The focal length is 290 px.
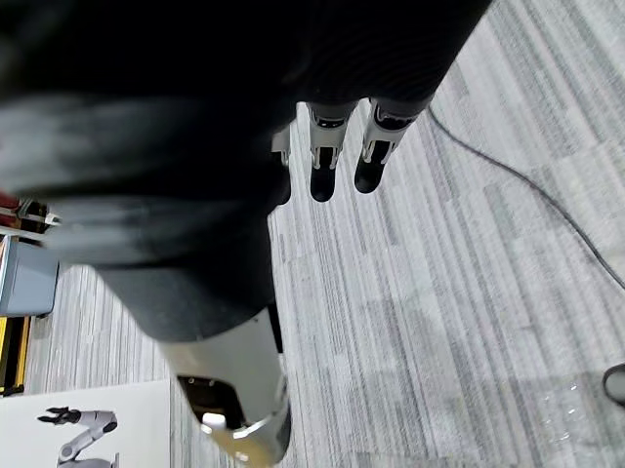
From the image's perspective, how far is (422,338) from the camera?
1.786 feet

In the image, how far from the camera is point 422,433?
0.515m

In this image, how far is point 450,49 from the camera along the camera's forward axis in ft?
0.216

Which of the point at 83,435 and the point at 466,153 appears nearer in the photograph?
the point at 466,153

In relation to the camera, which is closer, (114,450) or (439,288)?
(439,288)

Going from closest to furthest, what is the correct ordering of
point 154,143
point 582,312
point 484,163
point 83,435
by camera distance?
point 154,143
point 582,312
point 484,163
point 83,435

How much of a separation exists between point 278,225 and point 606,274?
0.682 meters

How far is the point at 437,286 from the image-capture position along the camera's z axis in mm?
547

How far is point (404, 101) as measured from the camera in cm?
7.6

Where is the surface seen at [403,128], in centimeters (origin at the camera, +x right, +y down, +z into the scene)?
(3.7, -4.3, 10.9)

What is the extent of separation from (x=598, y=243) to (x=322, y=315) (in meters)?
0.515

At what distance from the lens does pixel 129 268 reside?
0.062m

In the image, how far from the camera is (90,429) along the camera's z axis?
2.714 feet

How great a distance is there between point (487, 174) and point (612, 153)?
181mm

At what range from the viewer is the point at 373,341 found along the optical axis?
60.0 cm

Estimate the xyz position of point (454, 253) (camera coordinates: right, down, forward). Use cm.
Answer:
(28.2, 1.7, 54.6)

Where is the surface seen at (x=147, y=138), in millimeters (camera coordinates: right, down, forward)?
(-25, -17, 47)

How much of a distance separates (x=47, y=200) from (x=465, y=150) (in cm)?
66.9

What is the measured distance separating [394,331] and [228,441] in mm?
536

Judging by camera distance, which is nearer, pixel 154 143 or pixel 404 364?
pixel 154 143

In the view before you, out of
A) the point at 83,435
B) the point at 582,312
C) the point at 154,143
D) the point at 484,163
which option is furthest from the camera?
the point at 83,435

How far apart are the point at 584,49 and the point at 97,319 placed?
2192 mm

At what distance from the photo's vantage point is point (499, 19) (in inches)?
23.79
